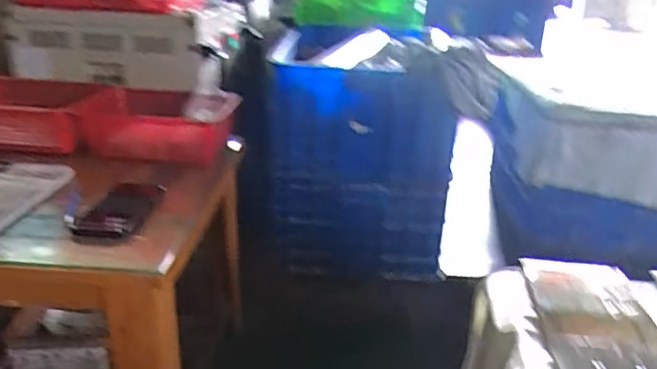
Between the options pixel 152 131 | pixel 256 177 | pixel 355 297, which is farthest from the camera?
pixel 355 297

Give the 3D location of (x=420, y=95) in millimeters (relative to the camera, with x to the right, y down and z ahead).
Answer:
(191, -186, 1173)

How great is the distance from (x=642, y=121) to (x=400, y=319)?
0.71 metres

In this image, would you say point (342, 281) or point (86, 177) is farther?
point (342, 281)

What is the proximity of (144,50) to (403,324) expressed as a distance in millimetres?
872

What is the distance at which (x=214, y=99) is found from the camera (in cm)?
117.4

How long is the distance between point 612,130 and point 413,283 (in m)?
0.57

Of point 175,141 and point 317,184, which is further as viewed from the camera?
point 317,184

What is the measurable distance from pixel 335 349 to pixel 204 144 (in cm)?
65.8

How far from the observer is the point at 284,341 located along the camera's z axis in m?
1.39

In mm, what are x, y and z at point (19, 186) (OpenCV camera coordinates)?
(-518, 3, 942)

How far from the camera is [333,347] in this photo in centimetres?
138.7

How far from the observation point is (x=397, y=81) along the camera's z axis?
45.72 inches

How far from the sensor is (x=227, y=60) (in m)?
1.24

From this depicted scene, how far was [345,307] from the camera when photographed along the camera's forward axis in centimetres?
142.3

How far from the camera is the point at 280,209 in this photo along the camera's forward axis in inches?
50.17

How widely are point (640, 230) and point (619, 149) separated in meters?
0.24

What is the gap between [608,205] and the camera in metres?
1.39

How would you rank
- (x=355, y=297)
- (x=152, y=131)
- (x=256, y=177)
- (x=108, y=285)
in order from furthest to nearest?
(x=355, y=297)
(x=256, y=177)
(x=152, y=131)
(x=108, y=285)

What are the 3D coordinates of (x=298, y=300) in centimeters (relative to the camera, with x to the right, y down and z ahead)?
(-7.8, 29.7, 144.0)

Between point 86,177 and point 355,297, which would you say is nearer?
point 86,177

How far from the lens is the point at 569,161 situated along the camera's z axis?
133.7 cm

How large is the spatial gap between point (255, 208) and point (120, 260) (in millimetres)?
595
